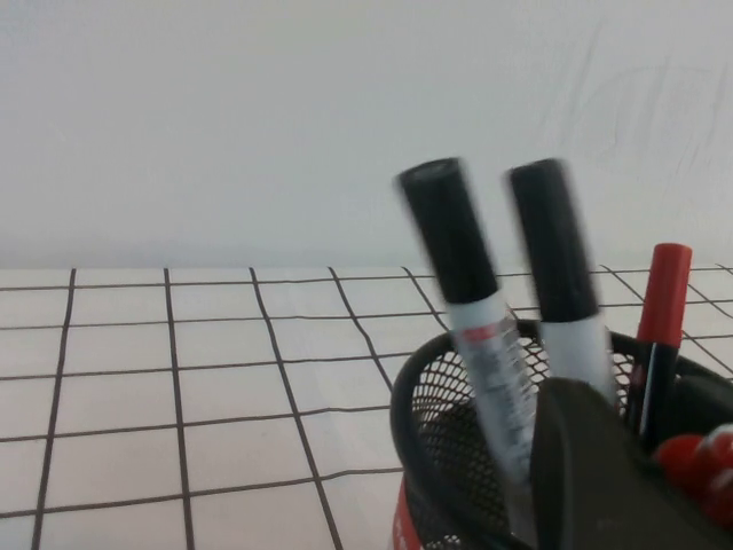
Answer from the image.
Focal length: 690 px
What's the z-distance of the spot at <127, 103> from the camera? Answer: 37.0cm
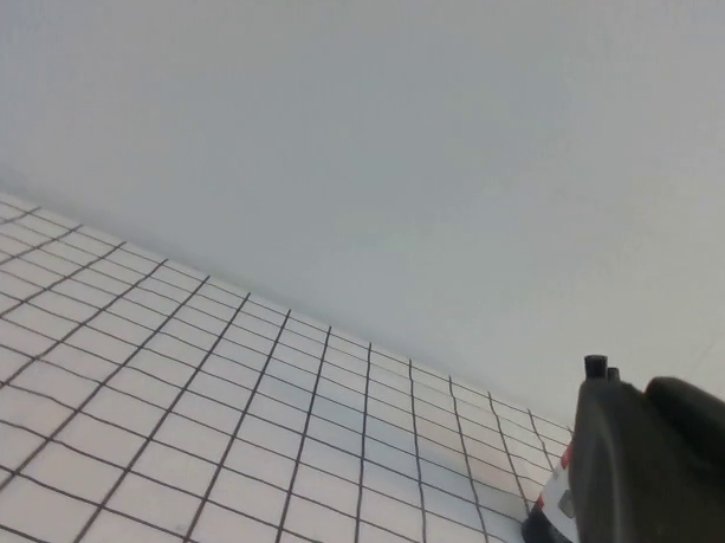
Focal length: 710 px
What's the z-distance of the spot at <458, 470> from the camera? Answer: 59.7cm
